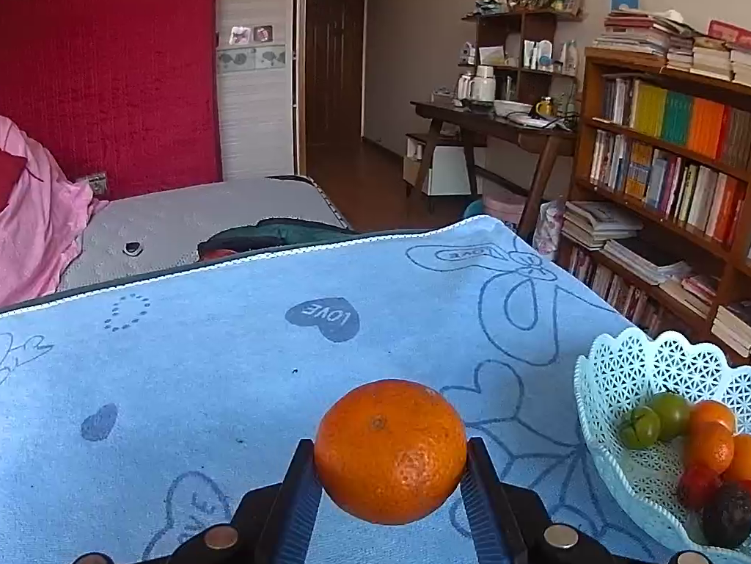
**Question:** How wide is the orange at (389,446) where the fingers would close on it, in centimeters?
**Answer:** Just about 3.7cm.

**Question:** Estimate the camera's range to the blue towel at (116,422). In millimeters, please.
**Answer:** Depth: 280mm.

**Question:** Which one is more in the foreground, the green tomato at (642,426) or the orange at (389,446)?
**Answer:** Closer: the orange

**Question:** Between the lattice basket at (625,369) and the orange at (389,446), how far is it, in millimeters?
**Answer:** Around 264mm, point to point.

